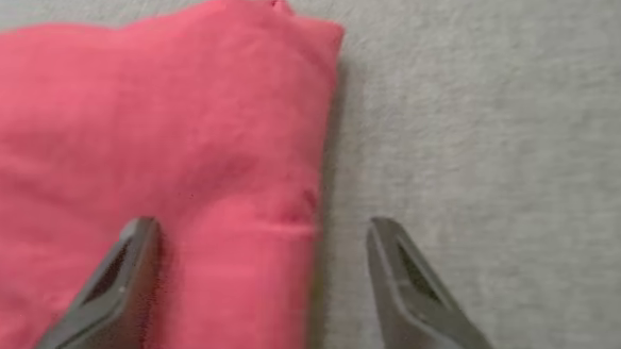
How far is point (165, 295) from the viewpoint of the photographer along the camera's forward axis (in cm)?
10.0

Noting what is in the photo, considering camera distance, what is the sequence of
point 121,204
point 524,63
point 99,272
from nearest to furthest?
point 99,272 → point 121,204 → point 524,63

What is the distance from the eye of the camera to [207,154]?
0.112m

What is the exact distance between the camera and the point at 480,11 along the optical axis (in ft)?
0.493

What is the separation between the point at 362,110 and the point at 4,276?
3.67 inches

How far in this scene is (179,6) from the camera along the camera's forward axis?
7.90 inches

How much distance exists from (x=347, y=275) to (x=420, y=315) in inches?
1.32

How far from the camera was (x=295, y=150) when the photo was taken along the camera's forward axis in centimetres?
11.4

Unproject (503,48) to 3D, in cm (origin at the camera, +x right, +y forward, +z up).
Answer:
(4.9, 14.0, 3.2)

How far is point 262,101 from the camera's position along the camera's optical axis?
0.383ft

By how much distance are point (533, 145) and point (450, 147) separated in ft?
0.057

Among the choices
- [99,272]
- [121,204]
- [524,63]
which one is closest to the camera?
[99,272]

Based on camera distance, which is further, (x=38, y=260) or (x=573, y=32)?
(x=573, y=32)

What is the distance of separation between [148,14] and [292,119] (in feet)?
0.384

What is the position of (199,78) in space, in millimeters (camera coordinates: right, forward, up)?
(-26, 119, 22)

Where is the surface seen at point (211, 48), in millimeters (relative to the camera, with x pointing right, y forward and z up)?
(-23, 123, 30)

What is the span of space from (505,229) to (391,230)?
0.026 meters

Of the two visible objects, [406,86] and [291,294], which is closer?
[291,294]

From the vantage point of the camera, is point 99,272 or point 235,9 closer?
point 99,272

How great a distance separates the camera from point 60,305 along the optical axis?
97mm

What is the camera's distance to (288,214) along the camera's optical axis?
10.7cm

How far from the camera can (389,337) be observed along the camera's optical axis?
9.1 cm

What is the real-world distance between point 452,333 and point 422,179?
0.049 metres
